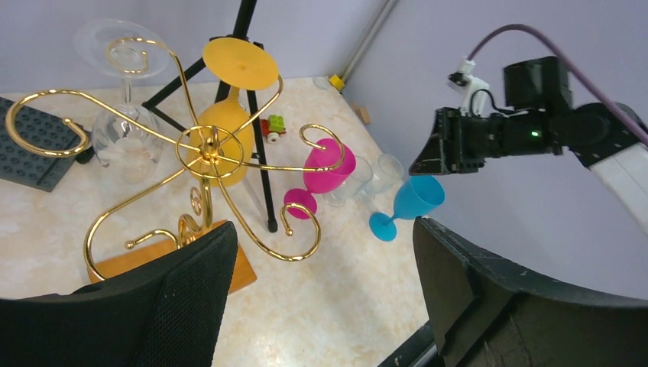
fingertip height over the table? roughly 0.44 m
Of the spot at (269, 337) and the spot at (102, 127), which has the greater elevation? the spot at (102, 127)
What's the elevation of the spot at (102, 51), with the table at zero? roughly 0.34 m
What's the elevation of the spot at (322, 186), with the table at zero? roughly 0.12 m
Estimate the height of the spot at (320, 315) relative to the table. roughly 0.00 m
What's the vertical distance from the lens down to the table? roughly 0.56 m
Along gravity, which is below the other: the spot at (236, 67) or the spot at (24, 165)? the spot at (24, 165)
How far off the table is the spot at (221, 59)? roughly 0.34 m
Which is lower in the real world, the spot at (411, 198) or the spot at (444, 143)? the spot at (411, 198)
